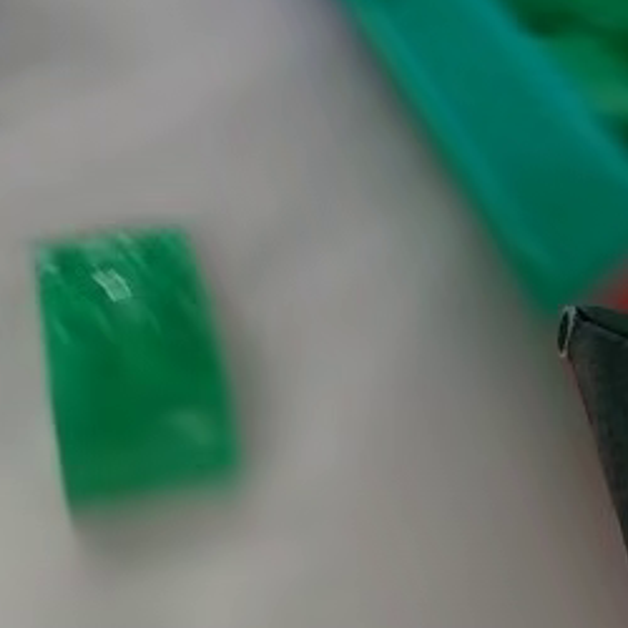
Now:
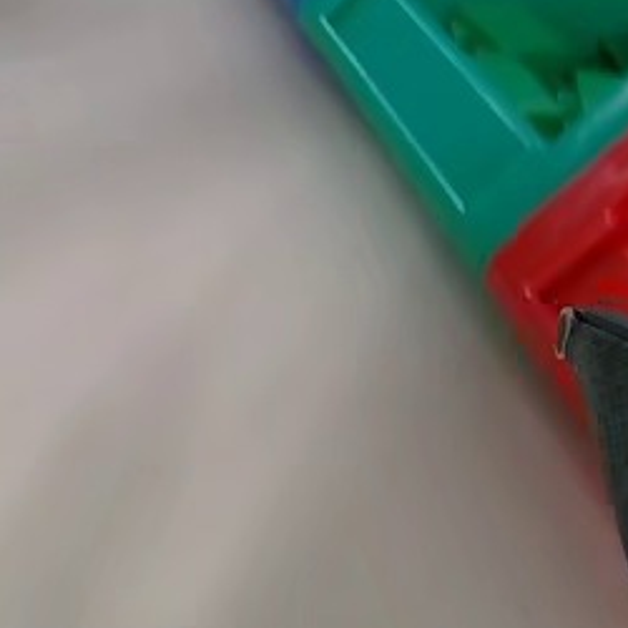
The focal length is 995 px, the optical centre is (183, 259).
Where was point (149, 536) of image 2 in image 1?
out of view
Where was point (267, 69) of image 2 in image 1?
[309, 54]
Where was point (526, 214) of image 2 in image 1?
[619, 270]
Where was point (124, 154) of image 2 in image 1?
[138, 174]
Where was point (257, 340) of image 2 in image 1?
[286, 419]
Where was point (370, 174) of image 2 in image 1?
[428, 187]
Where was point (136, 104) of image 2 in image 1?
[155, 108]
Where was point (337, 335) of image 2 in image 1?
[385, 409]
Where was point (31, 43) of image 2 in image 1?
[39, 37]
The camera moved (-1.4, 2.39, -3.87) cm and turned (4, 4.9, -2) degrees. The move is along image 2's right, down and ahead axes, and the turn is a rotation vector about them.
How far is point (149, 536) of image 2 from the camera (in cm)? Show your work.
In image 1: out of view, so can't triangulate
Depth by eye ~ 17.7 cm
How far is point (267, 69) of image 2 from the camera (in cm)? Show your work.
In image 1: (309, 54)
Lens distortion: small
With the camera's turn undone = (309, 54) rotated by (-4, -4.9, 2) degrees = (228, 130)
Parallax in y = 130 - 69 = 61 px
Pixels from centre = 130 - 259 = -129 px
Depth = (focal length * move down - pixels from centre * move ahead) / parallax = (995 * 2.39 - (-129) * (-3.87)) / 61 = (2378.05 - 499.23) / 61 = 1878.82 / 61 = 30.8 cm
